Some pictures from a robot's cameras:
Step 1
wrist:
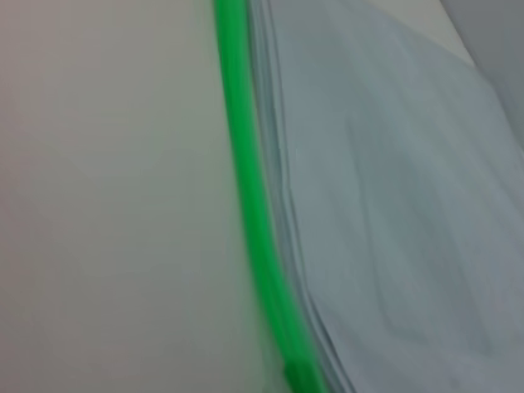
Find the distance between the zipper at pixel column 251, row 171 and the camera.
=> The estimated depth of the zipper at pixel column 251, row 171 from the camera is 10.3 in.
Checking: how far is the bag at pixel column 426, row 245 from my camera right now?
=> Seen from the camera, the bag at pixel column 426, row 245 lies at a depth of 12.6 in.
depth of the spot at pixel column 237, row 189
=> The picture puts the spot at pixel column 237, row 189 at a depth of 10.1 in.
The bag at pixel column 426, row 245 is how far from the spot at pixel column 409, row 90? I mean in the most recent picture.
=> In the real scene, the spot at pixel column 409, row 90 and the bag at pixel column 426, row 245 are separated by 3.9 in, point to point.
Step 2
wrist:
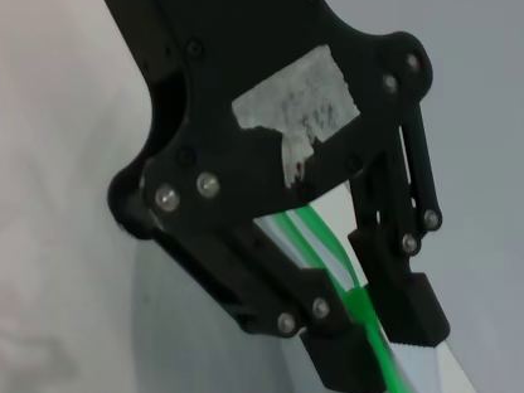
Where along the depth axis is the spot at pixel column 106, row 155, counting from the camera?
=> The camera sees the spot at pixel column 106, row 155 at a depth of 15.8 in.
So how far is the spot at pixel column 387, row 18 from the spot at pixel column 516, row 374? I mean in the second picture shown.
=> The Euclidean distance from the spot at pixel column 387, row 18 to the spot at pixel column 516, row 374 measures 10.0 in.
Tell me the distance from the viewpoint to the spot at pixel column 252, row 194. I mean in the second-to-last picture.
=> The distance from the camera to the spot at pixel column 252, row 194 is 10.1 in.
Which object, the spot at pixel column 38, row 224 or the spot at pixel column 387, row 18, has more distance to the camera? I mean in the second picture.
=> Comparing how far the spot at pixel column 38, row 224 and the spot at pixel column 387, row 18 are from the camera, the farther is the spot at pixel column 387, row 18.
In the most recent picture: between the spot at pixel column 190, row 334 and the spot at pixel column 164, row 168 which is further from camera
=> For the spot at pixel column 190, row 334 versus the spot at pixel column 164, row 168, the deeper object is the spot at pixel column 190, row 334.
